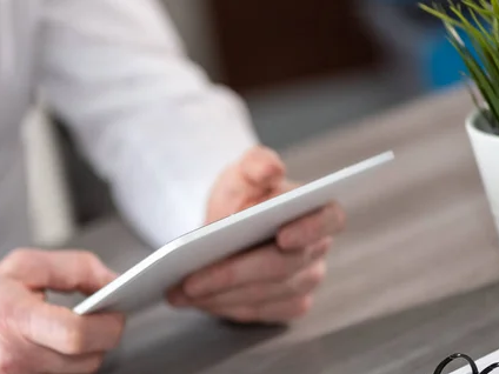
What's the range from the camera to pixel (354,329)? Tell me briefly.
Answer:
Looks like 108.3 centimetres.
distance from pixel (154,38) to the white tablet at (223,241)? Tell me briefly.
Answer:
They're about 49.5 centimetres apart.
Need depth of the white tablet from the camera. Tell me briefly.
Answer:
Close to 103.2 centimetres.
Can you tell if pixel (201,368) is closer to the camera than pixel (142,224)?
Answer:
yes
